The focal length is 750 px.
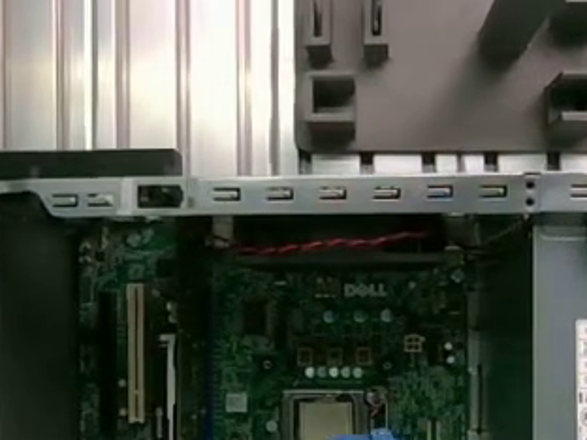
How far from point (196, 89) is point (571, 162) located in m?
0.244

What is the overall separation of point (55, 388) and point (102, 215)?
0.154m

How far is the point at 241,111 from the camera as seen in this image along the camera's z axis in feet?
1.618

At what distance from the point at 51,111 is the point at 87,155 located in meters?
0.166

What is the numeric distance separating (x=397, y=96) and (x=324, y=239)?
191 mm

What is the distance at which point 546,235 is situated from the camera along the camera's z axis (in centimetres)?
31.4

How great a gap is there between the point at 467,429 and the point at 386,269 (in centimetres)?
11.1

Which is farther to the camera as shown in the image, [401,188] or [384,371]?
[384,371]

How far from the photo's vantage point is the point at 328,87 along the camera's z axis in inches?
17.82

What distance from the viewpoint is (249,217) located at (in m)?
0.321

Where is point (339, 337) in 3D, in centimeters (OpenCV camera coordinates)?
(2.9, 7.3, 45.5)

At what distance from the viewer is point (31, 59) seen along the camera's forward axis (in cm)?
51.1

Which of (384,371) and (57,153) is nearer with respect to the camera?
(57,153)

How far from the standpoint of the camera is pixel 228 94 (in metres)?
0.495

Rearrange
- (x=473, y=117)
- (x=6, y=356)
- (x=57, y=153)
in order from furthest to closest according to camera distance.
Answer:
(x=473, y=117) → (x=57, y=153) → (x=6, y=356)

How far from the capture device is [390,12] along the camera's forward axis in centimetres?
48.4

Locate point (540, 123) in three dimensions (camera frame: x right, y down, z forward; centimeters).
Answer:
(15.6, -6.1, 47.1)

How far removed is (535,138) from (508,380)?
0.173 meters

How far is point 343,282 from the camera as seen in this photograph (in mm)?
459

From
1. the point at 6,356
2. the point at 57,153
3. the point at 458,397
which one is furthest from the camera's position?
the point at 458,397

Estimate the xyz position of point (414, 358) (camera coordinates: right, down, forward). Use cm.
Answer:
(7.5, 8.5, 44.9)

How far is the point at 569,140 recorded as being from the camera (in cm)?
46.6

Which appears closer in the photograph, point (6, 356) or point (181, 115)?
point (6, 356)
